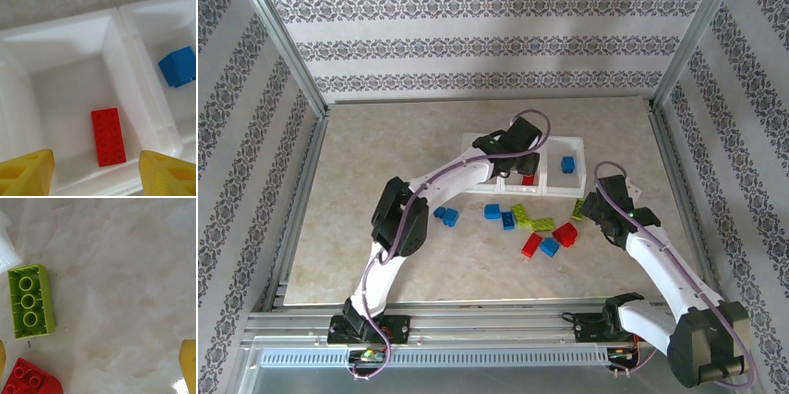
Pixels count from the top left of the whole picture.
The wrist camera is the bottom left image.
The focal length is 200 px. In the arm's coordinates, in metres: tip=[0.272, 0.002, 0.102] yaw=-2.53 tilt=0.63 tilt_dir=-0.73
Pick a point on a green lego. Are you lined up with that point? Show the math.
Green lego: at (31, 301)
Going straight down, the gripper lands at: (108, 328)
Offset right in the picture ~ -0.071 m
Offset up in the picture ~ 0.026 m
Picture right, in the arm's axes = (cos(yaw), sin(yaw)) = (cos(-2.53), sin(-2.53)) = (-0.819, -0.574)
Picture up, in the arm's axes = (-sin(yaw), cos(yaw)) = (0.574, -0.819)
Move = offset right * picture right + offset up * picture up = -0.071 * (-0.819, -0.574) + 0.026 * (0.574, -0.819) = (0.073, 0.019) m
Target = tip + move = (0.272, 0.002) + (0.073, 0.019) = (0.345, 0.021) m
Distance to move = sqrt(0.073**2 + 0.019**2) = 0.075 m
Lined up (within 0.02 m)? 0.075 >= 0.02, so no
